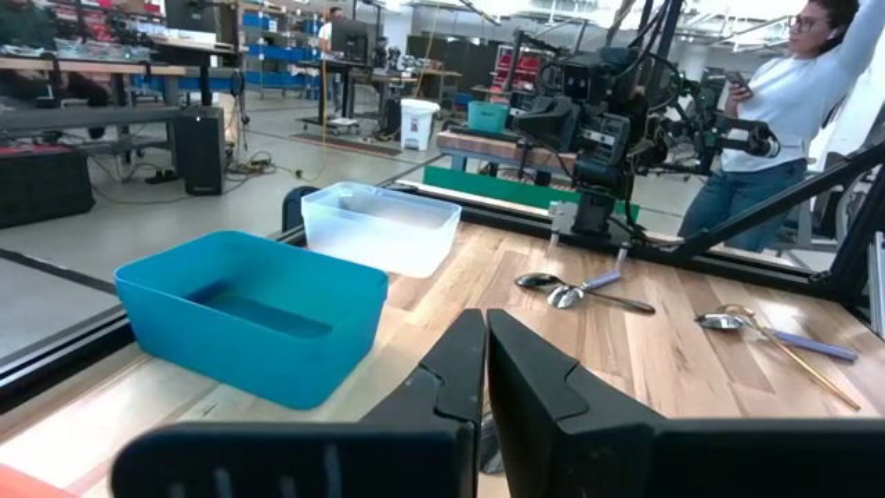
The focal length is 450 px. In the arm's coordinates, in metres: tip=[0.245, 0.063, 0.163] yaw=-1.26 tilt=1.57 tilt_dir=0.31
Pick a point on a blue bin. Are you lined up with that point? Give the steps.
Blue bin: pixel (263, 338)
Where the gripper would land if lowered straight down: below the image
Gap right in the image ≈ -0.120 m
Gap up in the image ≈ 0.168 m
Image right, in the arm's axes = (cos(yaw), sin(yaw)) = (cos(-1.26), sin(-1.26)) = (0.306, -0.952)
Image up, in the arm's axes = (-sin(yaw), cos(yaw)) = (0.952, 0.306)
Move = gap right * image right + gap up * image up = -0.120 * (0.306, -0.952) + 0.168 * (0.952, 0.306) = (0.123, 0.166) m
New position = tip + move = (0.245, 0.063) + (0.123, 0.166) = (0.368, 0.229) m
Length of the move = sqrt(0.123^2 + 0.166^2) = 0.207 m
Lined up (within 0.02 m)? 0.207 >= 0.02, so no
